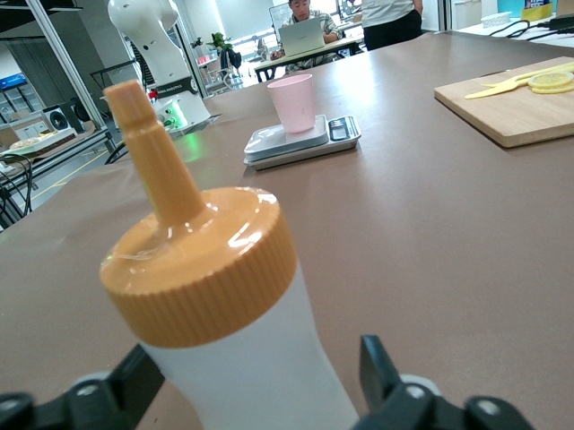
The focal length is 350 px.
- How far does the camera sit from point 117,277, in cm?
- About 8.3 cm from the camera.
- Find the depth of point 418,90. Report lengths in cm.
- Close to 79.3 cm.
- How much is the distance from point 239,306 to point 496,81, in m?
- Roughly 0.726 m.
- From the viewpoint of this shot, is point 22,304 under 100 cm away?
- yep
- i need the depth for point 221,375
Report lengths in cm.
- Approximately 8.7 cm.
